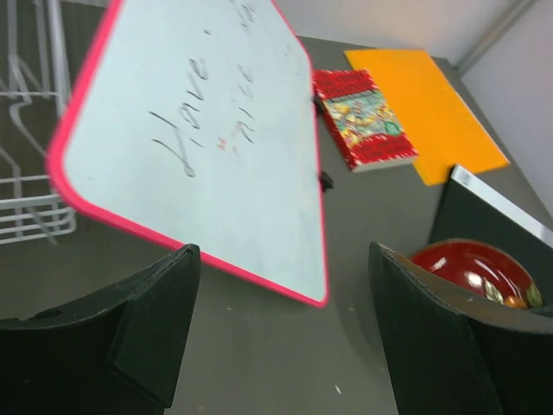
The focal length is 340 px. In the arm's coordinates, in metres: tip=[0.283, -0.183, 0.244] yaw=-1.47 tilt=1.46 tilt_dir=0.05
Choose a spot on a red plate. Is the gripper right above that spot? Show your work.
Red plate: pixel (475, 265)
Going straight down, the gripper lands at: (199, 347)
Gap right in the image: about 0.259 m
Gap up in the image: about 0.078 m
Image right, in the arm's axes = (cos(yaw), sin(yaw)) = (cos(-1.47), sin(-1.47)) = (0.101, -0.995)
Image up, in the arm's axes = (-sin(yaw), cos(yaw)) = (0.995, 0.101)
Move = gap right * image right + gap up * image up = 0.259 * (0.101, -0.995) + 0.078 * (0.995, 0.101) = (0.104, -0.250) m
Target = tip + move = (0.283, -0.183) + (0.104, -0.250) = (0.387, -0.433) m
Length of the move = sqrt(0.104^2 + (-0.250)^2) = 0.271 m
Lined up (within 0.02 m)? 0.271 >= 0.02, so no
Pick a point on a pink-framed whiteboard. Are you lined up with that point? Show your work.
Pink-framed whiteboard: pixel (185, 138)
Going straight down, the gripper lands at: (199, 347)
Gap right in the image: about -0.051 m
Gap up in the image: about 0.111 m
Image right, in the arm's axes = (cos(yaw), sin(yaw)) = (cos(-1.47), sin(-1.47)) = (0.101, -0.995)
Image up, in the arm's axes = (-sin(yaw), cos(yaw)) = (0.995, 0.101)
Move = gap right * image right + gap up * image up = -0.051 * (0.101, -0.995) + 0.111 * (0.995, 0.101) = (0.105, 0.062) m
Target = tip + move = (0.283, -0.183) + (0.105, 0.062) = (0.388, -0.121) m
Length of the move = sqrt(0.105^2 + 0.062^2) = 0.122 m
Lined up (within 0.02 m)? 0.122 >= 0.02, so no
